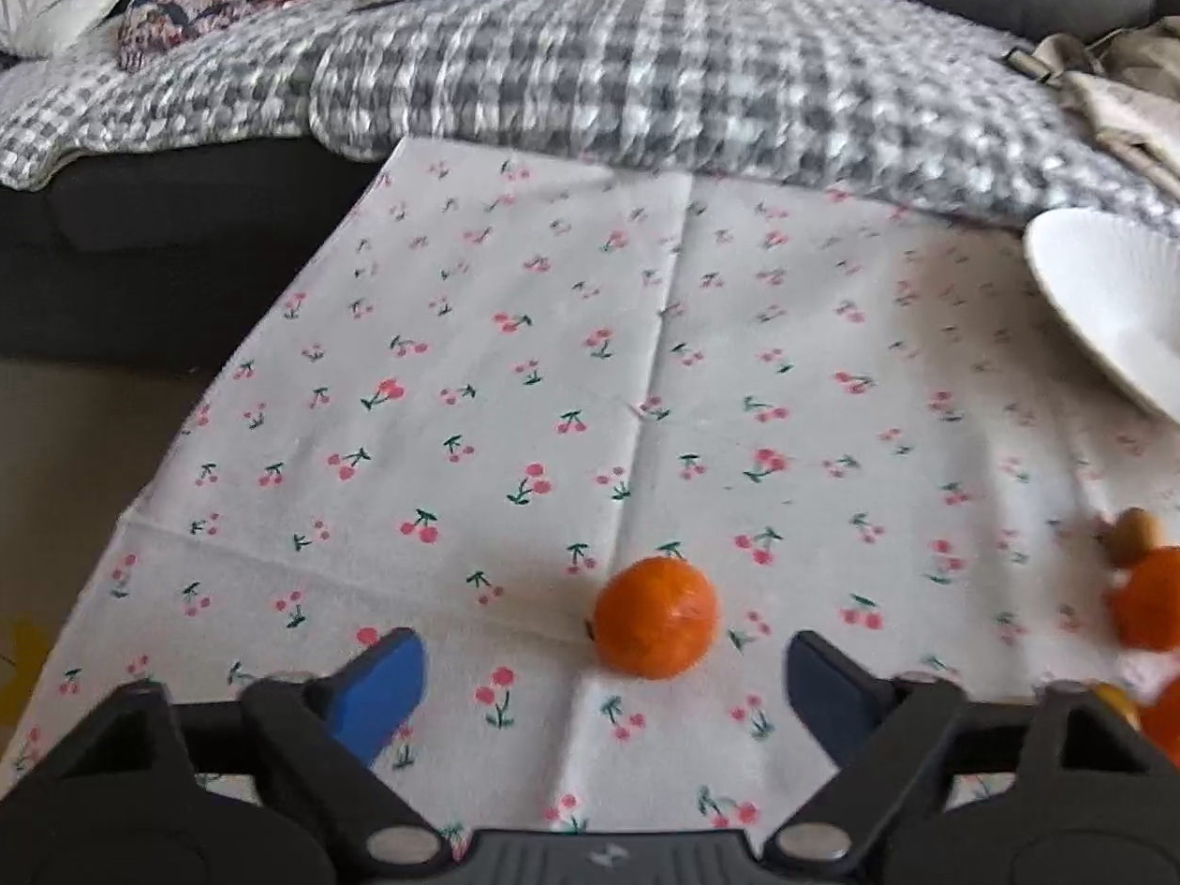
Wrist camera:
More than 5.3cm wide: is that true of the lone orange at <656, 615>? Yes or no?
No.
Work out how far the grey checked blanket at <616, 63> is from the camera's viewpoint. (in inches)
About 15.0in.
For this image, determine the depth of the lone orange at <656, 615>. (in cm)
About 19.2cm.
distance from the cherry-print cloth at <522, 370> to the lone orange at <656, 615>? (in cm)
About 13.5cm.
